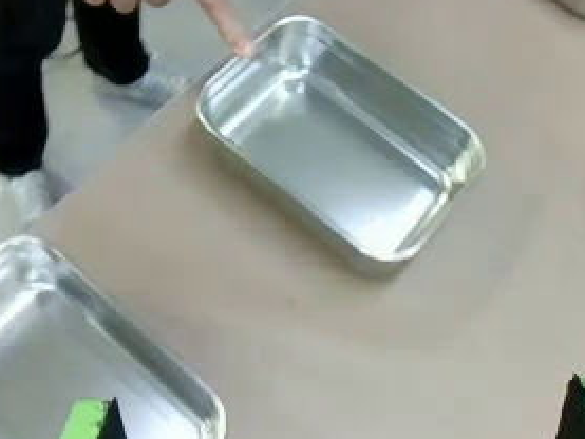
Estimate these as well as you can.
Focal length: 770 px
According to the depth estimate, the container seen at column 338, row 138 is 0.58 m from the camera.
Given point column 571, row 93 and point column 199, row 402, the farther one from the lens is point column 571, row 93.
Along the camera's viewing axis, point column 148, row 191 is 0.55 m out.
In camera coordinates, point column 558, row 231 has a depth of 0.56 m.
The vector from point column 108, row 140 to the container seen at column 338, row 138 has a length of 1.11 m.
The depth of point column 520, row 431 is 0.50 m.
